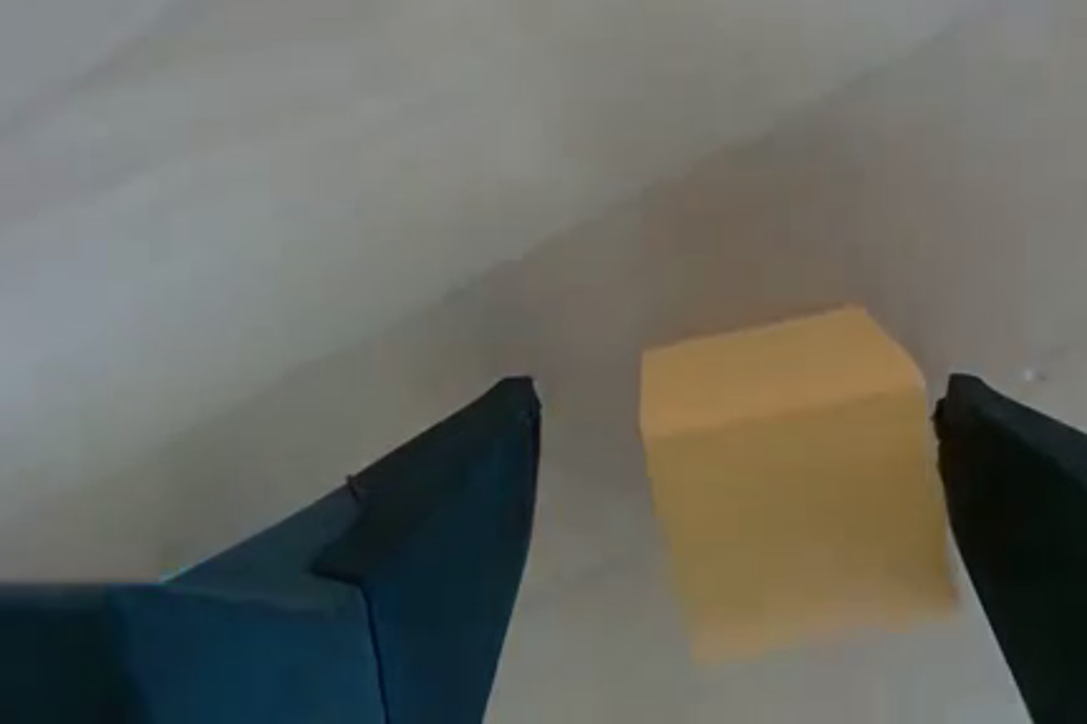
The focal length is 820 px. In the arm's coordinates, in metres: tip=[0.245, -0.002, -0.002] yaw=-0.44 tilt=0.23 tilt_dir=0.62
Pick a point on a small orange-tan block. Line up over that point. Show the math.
Small orange-tan block: at (795, 478)
Going straight down, the gripper lands at: (725, 421)
Offset right in the picture ≈ 0.004 m
Offset up in the picture ≈ -0.001 m
Picture right, in the arm's axes = (cos(yaw), sin(yaw)) = (cos(-0.44), sin(-0.44)) = (0.905, -0.426)
Picture up, in the arm's axes = (-sin(yaw), cos(yaw)) = (0.426, 0.905)
Move = offset right × picture right + offset up × picture up = 0.004 × (0.905, -0.426) + (-0.001) × (0.426, 0.905) = (0.003, -0.003) m
Goal = tip + move = (0.245, -0.002) + (0.003, -0.003) = (0.248, -0.005) m
Distance to move = √(0.003² + (-0.003)²) = 0.004 m
Already lined up (within 0.02 m)? 0.004 < 0.02, so yes
